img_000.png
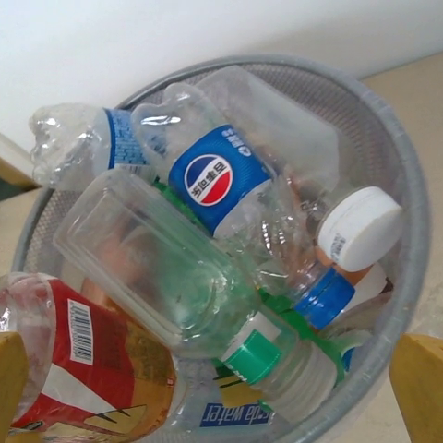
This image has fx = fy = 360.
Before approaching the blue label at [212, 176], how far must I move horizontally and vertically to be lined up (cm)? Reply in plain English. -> Needs 0.2 centimetres to the right and 0.9 centimetres up to point at the blue label at [212, 176].
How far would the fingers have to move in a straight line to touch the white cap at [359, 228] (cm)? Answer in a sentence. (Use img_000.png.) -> The white cap at [359, 228] is 10.3 centimetres away.
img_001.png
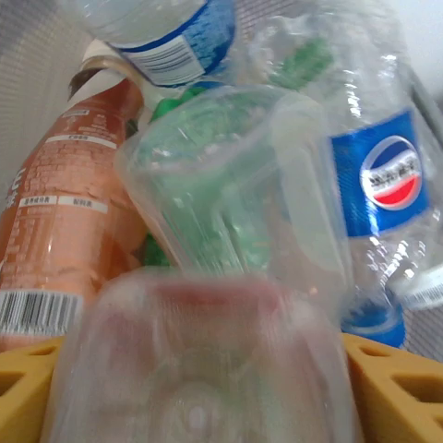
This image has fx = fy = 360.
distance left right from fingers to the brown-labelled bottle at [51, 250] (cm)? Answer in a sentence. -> I'd say 5.3 centimetres to the left.
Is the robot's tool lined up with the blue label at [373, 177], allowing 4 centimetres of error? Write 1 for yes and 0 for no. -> 0
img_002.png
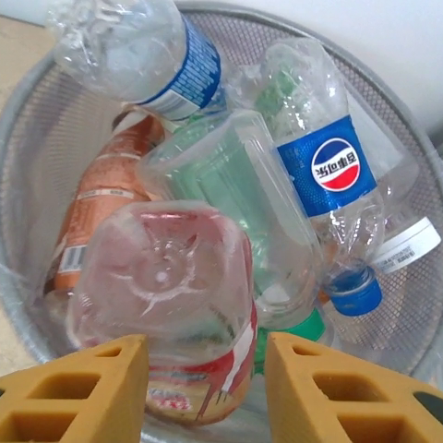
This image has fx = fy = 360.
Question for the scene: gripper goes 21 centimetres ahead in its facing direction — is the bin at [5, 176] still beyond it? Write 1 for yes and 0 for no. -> 0
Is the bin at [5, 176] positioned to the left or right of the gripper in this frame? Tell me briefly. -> Easy: left.
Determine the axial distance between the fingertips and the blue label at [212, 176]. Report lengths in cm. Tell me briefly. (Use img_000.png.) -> 10.6 centimetres forward.
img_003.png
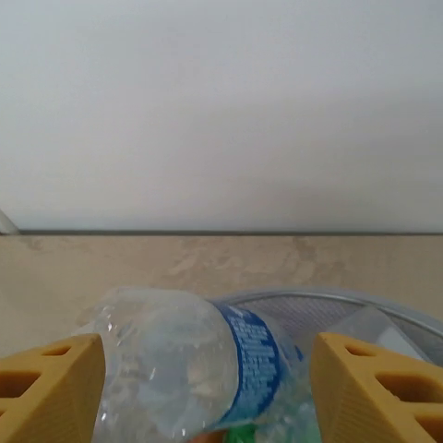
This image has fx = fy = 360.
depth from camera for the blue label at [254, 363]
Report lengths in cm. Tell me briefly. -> About 15.5 centimetres from the camera.
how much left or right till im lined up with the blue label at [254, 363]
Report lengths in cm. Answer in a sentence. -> That's 2.0 centimetres to the right.
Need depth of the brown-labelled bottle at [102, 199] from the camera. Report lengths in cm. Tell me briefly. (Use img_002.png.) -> Somewhere near 19.5 centimetres.
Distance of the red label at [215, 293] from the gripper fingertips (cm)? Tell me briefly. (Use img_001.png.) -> About 3.0 centimetres straight-line.
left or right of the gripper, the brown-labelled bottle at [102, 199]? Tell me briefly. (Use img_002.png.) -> From what I can see, left.
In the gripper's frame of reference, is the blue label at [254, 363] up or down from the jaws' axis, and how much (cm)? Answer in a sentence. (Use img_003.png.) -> Nudge it 5.3 centimetres down.
